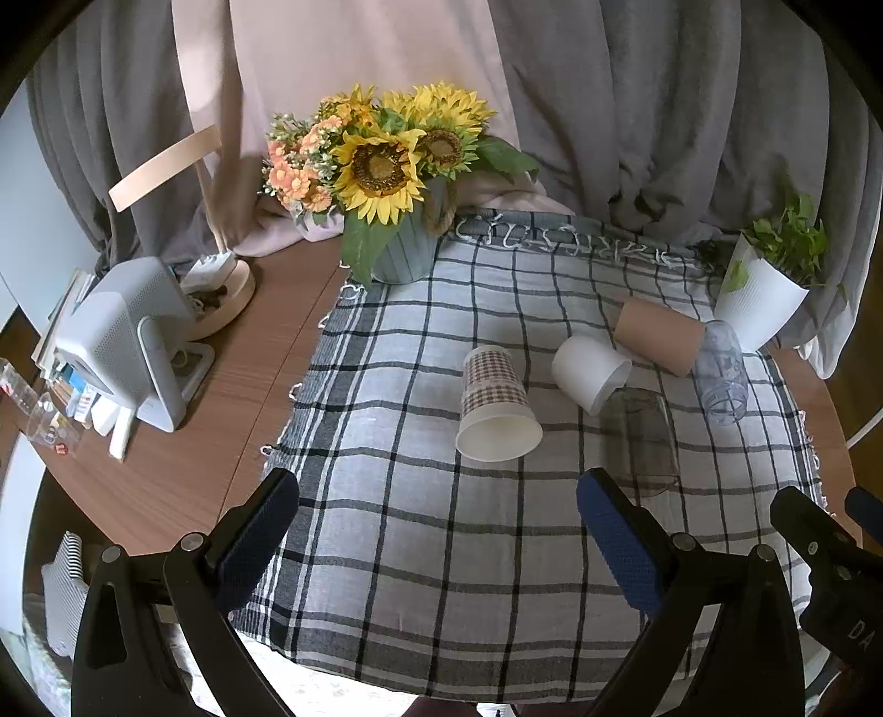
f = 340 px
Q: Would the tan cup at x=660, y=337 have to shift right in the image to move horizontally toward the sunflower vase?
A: No.
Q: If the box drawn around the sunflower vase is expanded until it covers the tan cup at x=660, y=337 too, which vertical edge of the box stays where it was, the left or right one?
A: Left.
